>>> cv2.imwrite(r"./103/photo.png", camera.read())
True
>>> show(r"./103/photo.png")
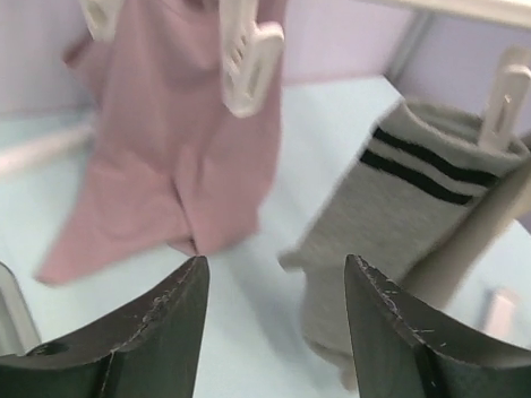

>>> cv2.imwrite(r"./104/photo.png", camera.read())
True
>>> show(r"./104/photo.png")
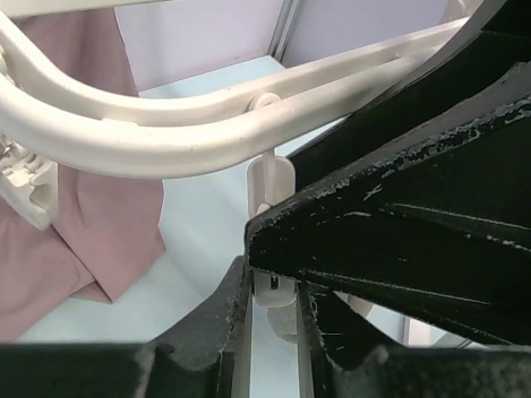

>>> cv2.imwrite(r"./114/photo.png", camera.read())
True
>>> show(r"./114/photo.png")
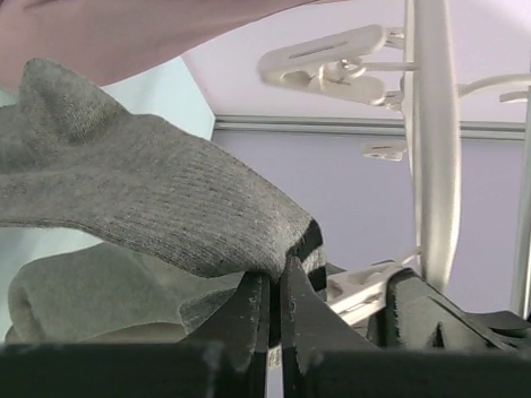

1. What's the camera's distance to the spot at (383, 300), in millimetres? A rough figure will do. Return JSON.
{"answer_mm": 174}
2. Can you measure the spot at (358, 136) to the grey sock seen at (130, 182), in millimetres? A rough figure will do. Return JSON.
{"answer_mm": 828}
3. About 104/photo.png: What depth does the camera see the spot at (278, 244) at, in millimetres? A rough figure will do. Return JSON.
{"answer_mm": 113}
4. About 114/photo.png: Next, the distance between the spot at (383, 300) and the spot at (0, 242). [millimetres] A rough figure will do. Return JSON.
{"answer_mm": 419}
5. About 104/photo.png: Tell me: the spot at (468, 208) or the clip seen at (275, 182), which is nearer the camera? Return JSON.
{"answer": "spot at (468, 208)"}
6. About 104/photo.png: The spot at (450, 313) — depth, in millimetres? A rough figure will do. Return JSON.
{"answer_mm": 106}
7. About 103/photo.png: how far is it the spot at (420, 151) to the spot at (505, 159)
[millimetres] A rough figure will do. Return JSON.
{"answer_mm": 42}
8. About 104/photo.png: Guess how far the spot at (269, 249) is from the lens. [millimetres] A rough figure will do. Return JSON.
{"answer_mm": 115}
